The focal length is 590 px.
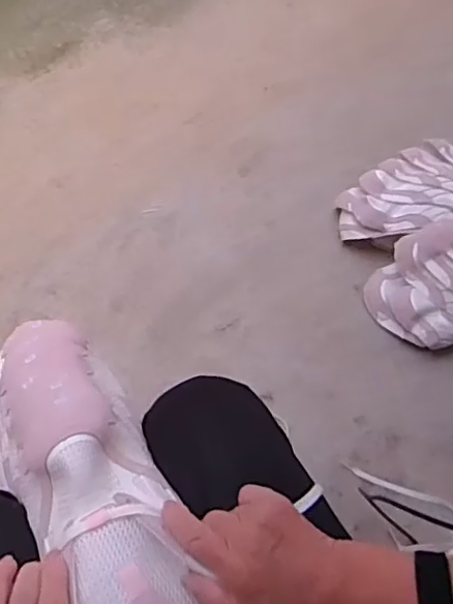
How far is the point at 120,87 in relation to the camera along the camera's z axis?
4.311ft

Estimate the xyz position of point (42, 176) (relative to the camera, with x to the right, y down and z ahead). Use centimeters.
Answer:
(-38.5, -26.7, 118.2)

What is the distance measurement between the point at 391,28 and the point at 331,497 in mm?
1225

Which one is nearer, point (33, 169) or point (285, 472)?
point (285, 472)

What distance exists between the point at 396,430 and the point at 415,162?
511 mm

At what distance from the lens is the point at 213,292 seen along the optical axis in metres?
1.066

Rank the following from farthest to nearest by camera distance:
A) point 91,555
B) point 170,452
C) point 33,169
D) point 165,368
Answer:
point 33,169, point 165,368, point 170,452, point 91,555

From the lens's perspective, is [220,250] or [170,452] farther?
[220,250]

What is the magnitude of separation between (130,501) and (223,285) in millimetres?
648

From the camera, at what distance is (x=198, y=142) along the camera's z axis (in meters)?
1.232

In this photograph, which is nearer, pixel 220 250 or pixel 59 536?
pixel 59 536

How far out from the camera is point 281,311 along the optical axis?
106.1 cm

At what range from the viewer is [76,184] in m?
1.176

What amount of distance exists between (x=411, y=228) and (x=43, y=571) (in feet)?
2.818

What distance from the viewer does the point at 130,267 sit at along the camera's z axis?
3.569 ft

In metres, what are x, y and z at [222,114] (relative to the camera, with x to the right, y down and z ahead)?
(-0.010, -0.422, 1.260)

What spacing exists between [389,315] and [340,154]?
41.8 cm

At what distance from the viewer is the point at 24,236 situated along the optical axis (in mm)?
1103

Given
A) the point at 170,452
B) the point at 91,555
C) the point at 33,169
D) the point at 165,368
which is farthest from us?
the point at 33,169

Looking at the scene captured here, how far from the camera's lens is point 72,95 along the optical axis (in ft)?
4.267

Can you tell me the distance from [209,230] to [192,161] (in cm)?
17.8

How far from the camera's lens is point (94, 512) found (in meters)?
0.439

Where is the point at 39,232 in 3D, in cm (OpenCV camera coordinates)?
(-36.5, -14.0, 111.3)
